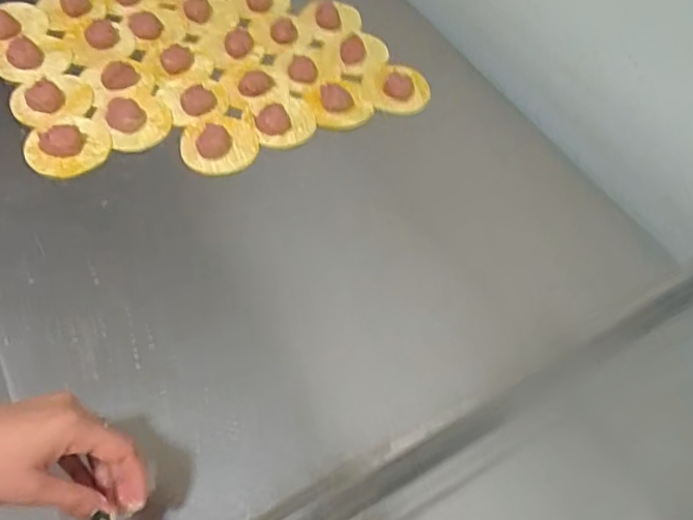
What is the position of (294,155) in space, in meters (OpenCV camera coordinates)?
(-0.057, -0.115, 0.686)

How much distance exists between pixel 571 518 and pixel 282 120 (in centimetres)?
48.0

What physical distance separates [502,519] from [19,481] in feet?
1.132

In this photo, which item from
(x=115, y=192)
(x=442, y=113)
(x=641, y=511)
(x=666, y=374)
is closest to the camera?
(x=641, y=511)

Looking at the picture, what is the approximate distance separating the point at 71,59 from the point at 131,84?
0.094 meters

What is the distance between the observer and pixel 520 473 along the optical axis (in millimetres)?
499

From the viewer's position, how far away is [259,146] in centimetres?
68.9

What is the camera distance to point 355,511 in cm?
46.0

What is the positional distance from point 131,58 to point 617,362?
63.1cm

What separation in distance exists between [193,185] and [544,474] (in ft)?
1.447

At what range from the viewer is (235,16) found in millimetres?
793

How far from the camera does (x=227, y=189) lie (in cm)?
66.7

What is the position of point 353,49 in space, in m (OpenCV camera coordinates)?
(0.009, -0.264, 0.776)

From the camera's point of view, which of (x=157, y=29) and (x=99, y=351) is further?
(x=157, y=29)

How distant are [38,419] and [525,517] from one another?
363 millimetres

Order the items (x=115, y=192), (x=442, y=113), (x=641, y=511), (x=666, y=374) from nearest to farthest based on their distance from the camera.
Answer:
(x=641, y=511), (x=666, y=374), (x=115, y=192), (x=442, y=113)

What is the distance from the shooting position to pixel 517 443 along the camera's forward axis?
0.504 metres

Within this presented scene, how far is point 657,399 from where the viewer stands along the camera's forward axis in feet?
1.798

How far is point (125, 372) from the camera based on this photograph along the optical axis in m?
0.529

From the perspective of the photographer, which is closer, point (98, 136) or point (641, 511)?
point (641, 511)

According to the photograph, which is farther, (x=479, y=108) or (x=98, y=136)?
(x=479, y=108)

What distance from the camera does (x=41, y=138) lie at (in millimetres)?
644

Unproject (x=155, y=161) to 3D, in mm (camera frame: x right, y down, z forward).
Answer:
(-202, -105, 661)
